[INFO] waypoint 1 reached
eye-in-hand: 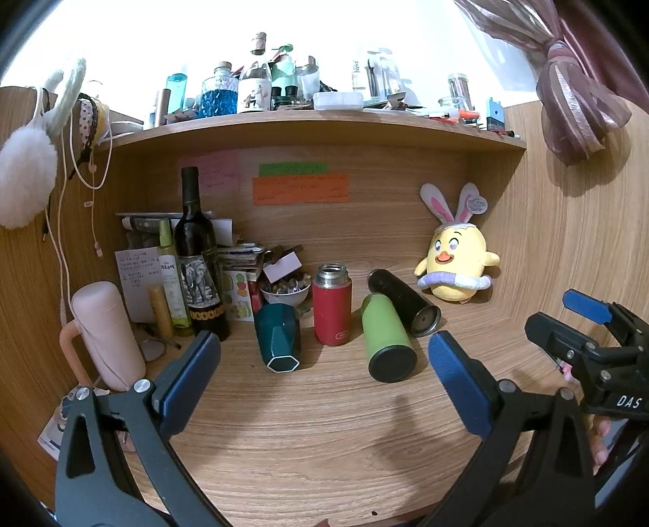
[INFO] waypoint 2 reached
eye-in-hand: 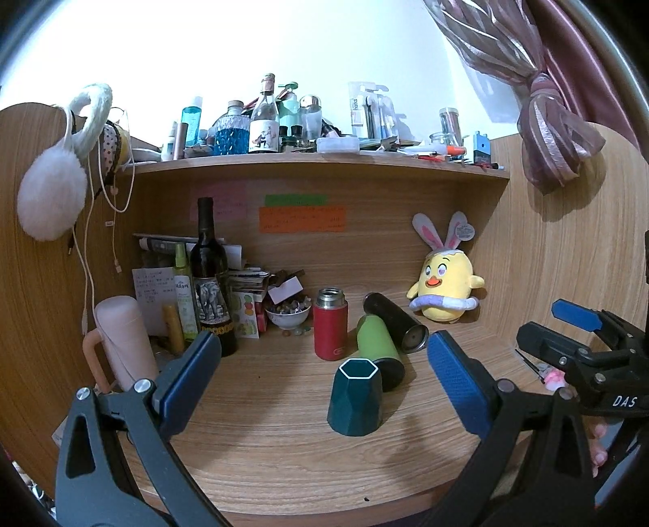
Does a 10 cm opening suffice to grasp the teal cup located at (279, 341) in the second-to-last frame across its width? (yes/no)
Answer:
Yes.
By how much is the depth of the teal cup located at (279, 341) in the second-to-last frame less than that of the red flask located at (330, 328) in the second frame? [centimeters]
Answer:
9.0 cm.
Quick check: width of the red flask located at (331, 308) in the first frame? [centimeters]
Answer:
6.0 cm.
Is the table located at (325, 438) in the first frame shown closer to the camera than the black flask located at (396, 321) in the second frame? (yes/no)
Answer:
Yes.
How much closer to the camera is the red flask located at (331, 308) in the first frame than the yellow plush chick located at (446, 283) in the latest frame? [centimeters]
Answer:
14.8 cm.
